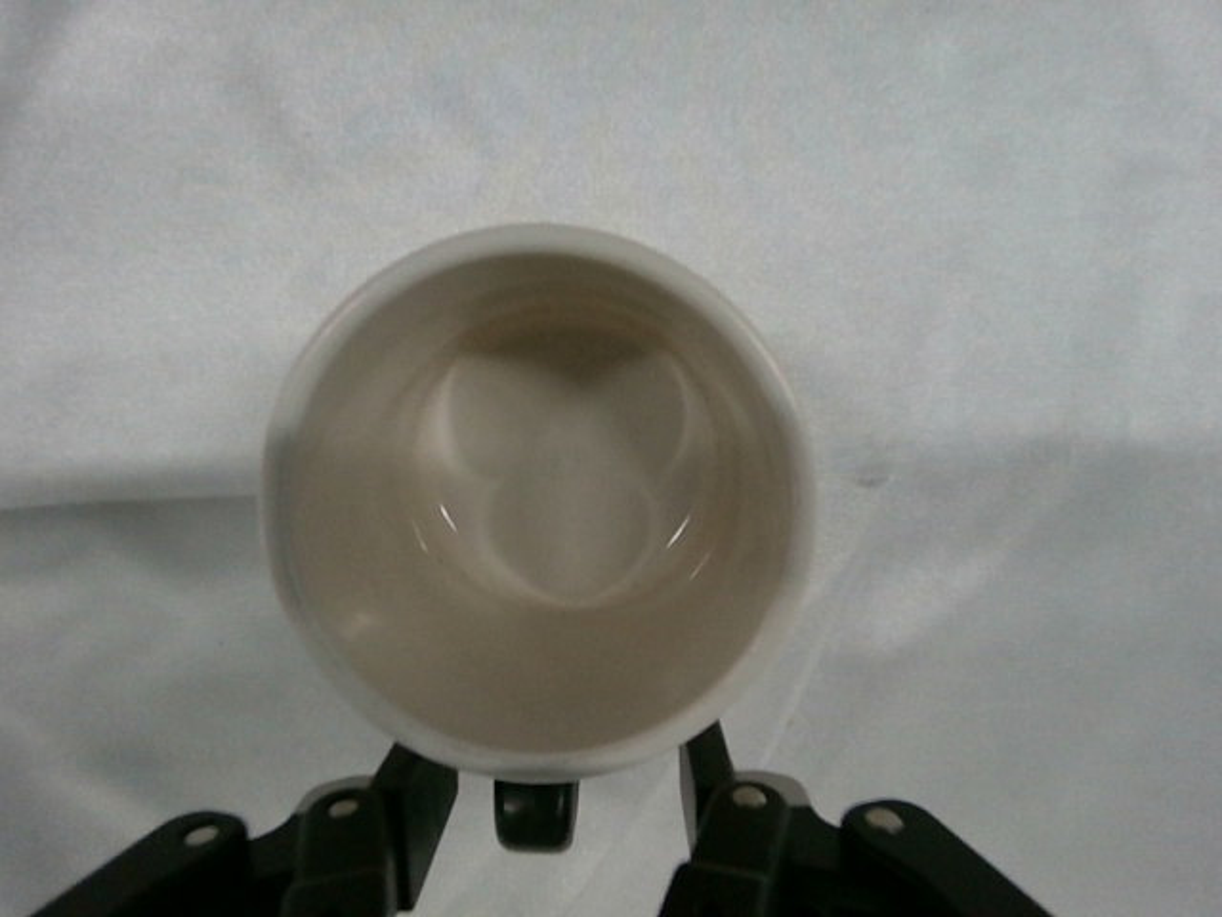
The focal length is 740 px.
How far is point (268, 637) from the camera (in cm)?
21.8
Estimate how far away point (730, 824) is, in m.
0.108
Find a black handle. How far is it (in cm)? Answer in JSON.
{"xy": [535, 816], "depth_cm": 14.4}
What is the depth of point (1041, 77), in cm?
20.3
